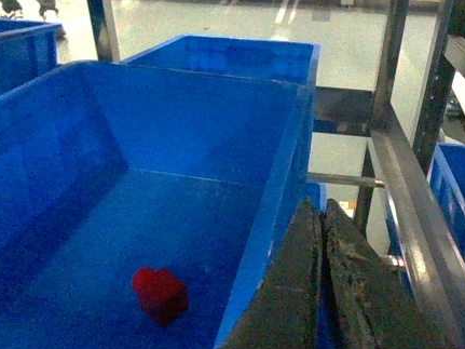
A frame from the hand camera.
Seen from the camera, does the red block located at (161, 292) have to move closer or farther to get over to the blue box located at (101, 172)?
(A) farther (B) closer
A
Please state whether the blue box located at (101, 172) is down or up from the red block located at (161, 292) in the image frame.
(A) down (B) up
B
